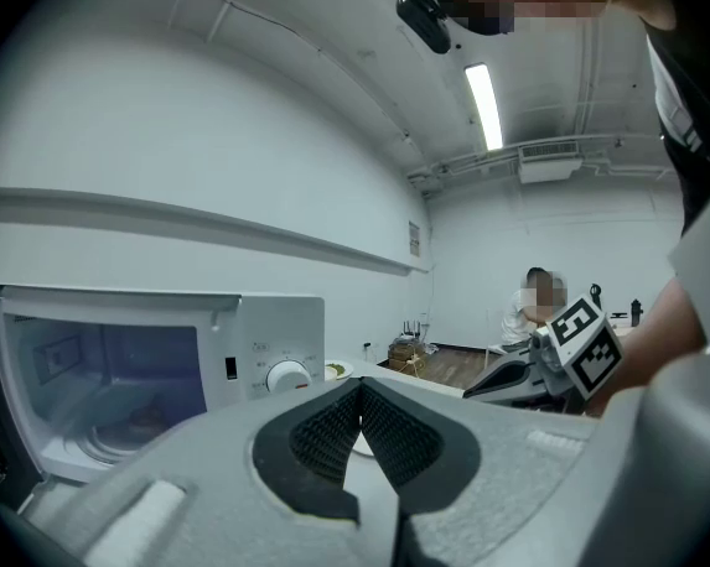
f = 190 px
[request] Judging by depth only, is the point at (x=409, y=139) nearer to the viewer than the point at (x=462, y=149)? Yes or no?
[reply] yes
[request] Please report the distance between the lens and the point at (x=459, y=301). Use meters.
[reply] approx. 3.10 m
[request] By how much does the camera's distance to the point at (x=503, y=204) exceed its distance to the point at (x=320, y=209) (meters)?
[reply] approx. 1.04 m
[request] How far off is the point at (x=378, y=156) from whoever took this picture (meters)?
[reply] approx. 2.32 m
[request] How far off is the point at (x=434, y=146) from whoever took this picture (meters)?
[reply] approx. 2.43 m
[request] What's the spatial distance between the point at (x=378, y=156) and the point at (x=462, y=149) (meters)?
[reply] approx. 1.45 m
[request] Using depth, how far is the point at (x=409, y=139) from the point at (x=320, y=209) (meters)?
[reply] approx. 1.56 m
